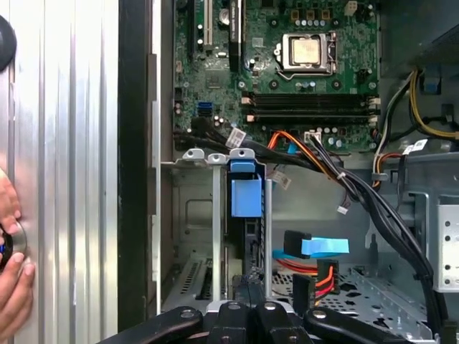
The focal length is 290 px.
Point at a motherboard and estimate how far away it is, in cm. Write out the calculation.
Pixel: (265, 67)
Edges: (175, 74), (377, 77)
Size in pixels = √((377 − 175)² + (77 − 74)²) = 202 px
Actual size ≈ 24.3 cm
Distance from the camera = focal length × actual size ÷ size in pixels = 290 × 24.3 ÷ 202 = 34.9 cm
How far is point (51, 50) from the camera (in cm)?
36.0
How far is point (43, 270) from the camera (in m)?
0.360
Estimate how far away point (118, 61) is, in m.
0.183
